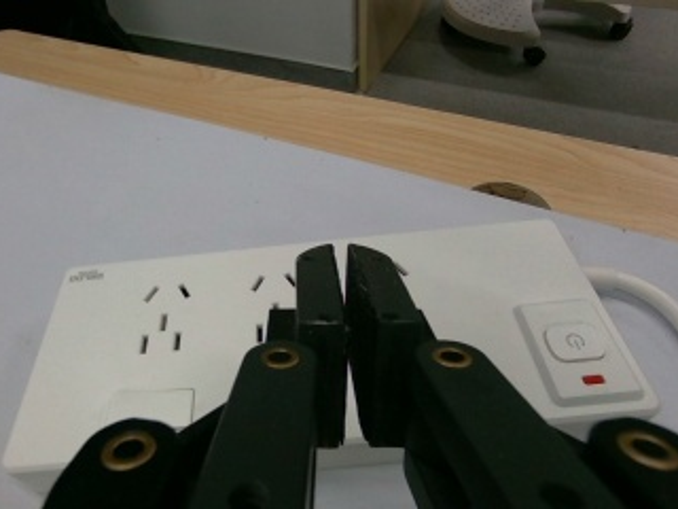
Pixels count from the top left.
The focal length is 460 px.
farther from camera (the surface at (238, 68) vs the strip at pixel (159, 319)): The surface at (238, 68)
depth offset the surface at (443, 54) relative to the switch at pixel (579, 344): 147.3 cm
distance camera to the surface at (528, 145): 31.2 cm
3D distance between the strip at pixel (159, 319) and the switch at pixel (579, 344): 15.2 cm
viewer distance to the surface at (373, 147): 31.8 cm
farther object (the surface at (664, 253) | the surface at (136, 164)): The surface at (136, 164)
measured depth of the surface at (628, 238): 22.9 cm
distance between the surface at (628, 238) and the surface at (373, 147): 15.8 cm
